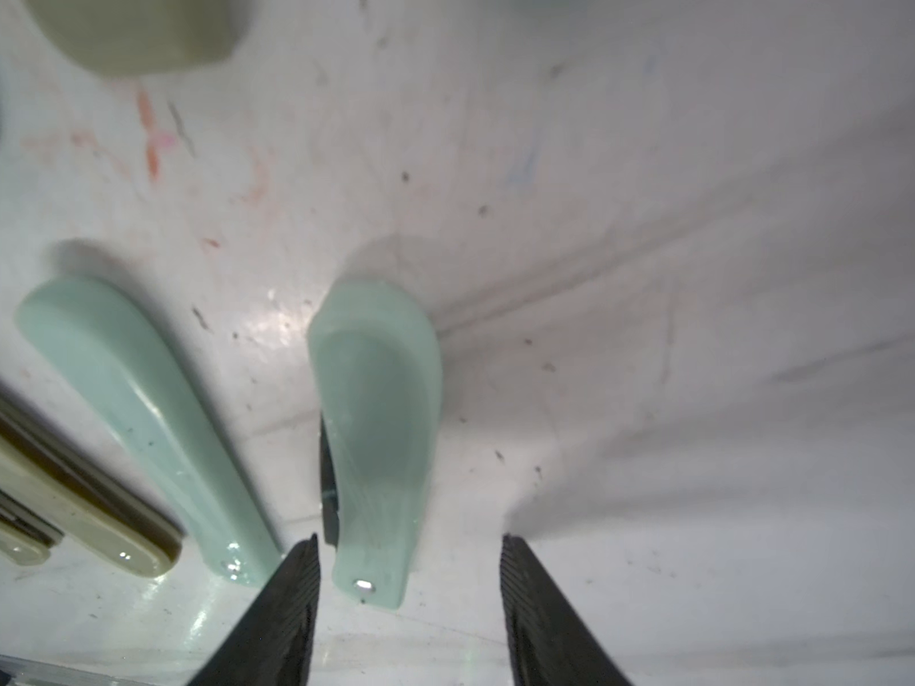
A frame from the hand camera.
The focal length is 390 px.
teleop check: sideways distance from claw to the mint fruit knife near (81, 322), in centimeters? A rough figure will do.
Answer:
6 left
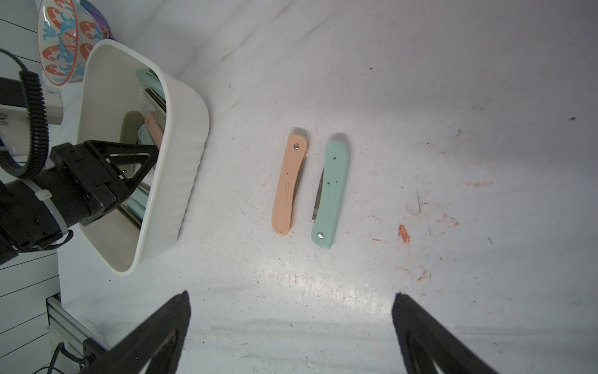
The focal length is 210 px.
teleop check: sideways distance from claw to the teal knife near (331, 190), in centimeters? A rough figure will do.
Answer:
4 right
